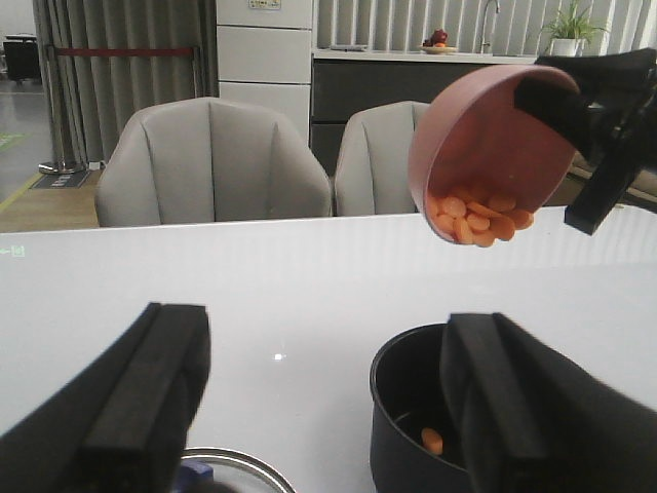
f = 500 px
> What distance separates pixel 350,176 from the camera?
Somewhere near 1151 millimetres.
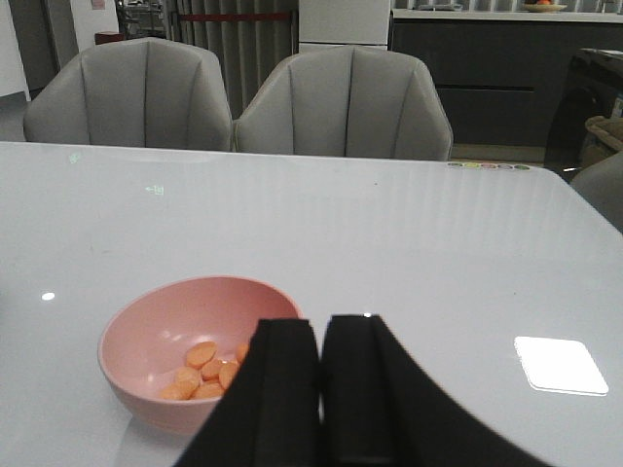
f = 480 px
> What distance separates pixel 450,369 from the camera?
Somewhere near 377 millimetres.
